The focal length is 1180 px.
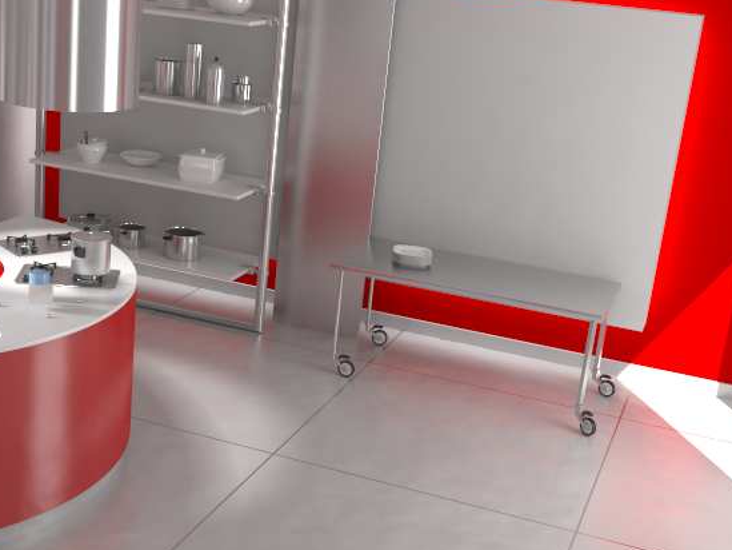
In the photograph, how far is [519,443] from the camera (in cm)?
630

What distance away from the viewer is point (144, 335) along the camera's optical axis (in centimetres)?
724

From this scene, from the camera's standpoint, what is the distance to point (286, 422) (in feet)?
20.4

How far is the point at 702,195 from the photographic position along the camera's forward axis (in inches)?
278

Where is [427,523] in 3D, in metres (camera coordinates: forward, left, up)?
(5.33, -0.27, -1.12)

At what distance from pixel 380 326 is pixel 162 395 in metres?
1.67

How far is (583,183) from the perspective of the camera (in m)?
6.96

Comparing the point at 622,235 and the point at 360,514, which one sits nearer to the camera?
the point at 360,514

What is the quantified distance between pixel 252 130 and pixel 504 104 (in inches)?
64.0

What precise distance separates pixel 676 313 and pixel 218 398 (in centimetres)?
284

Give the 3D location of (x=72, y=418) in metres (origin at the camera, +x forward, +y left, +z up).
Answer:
(4.86, 1.23, -0.60)

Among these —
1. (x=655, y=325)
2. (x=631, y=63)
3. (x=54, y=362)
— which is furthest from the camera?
(x=655, y=325)

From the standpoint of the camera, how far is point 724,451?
6494 mm

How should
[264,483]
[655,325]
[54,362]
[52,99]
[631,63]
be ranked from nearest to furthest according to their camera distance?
1. [54,362]
2. [52,99]
3. [264,483]
4. [631,63]
5. [655,325]

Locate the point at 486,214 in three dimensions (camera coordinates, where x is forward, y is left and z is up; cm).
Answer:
(719, -72, 36)

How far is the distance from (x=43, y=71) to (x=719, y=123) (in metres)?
3.88

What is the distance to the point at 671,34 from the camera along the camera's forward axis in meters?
6.61

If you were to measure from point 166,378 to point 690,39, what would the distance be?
3.43m

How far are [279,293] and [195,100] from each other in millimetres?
1384

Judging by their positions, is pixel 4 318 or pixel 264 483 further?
pixel 264 483

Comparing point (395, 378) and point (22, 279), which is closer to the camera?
point (22, 279)

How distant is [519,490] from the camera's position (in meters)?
5.76

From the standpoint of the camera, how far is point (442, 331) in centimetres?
776
